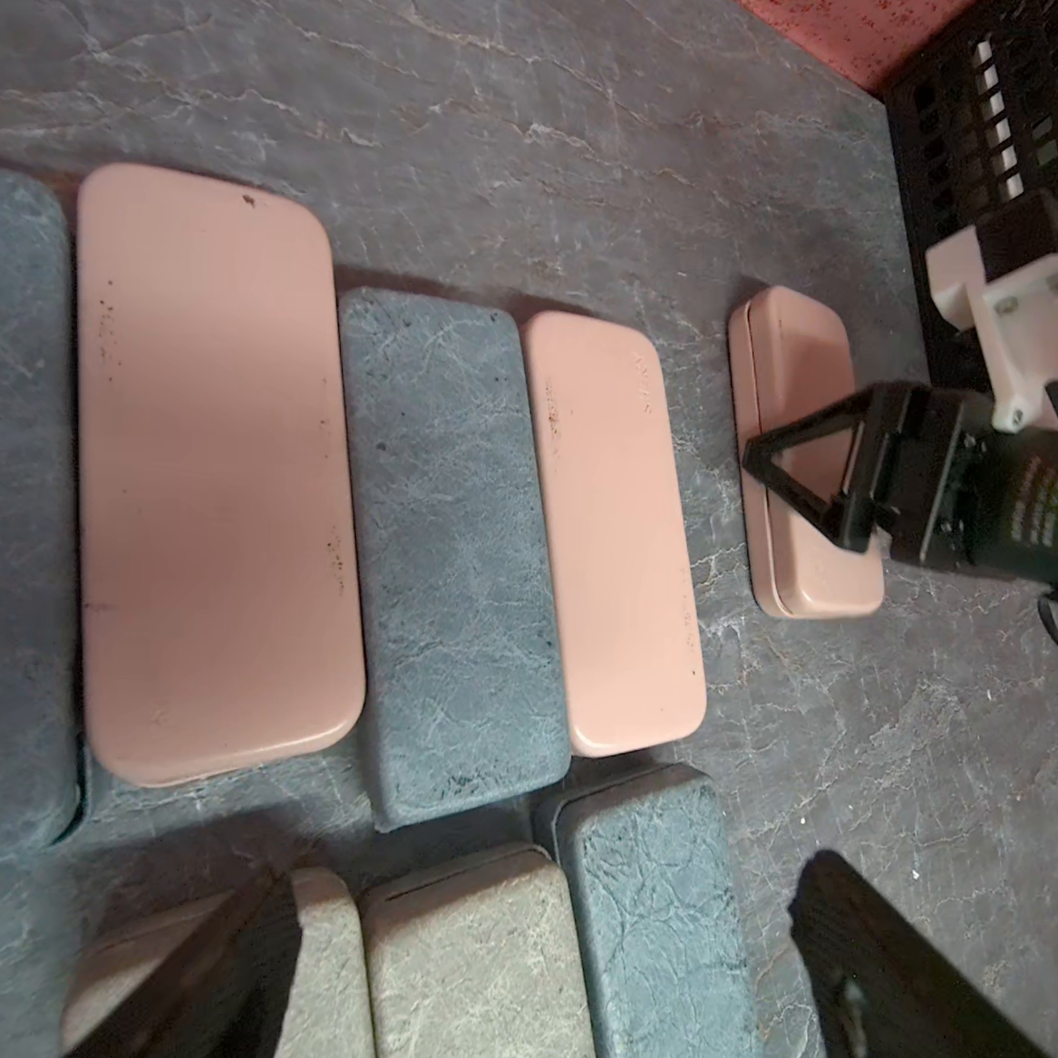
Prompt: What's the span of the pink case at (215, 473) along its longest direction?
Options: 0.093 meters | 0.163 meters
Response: 0.163 meters

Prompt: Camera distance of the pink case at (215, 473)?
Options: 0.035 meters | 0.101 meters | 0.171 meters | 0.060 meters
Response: 0.171 meters

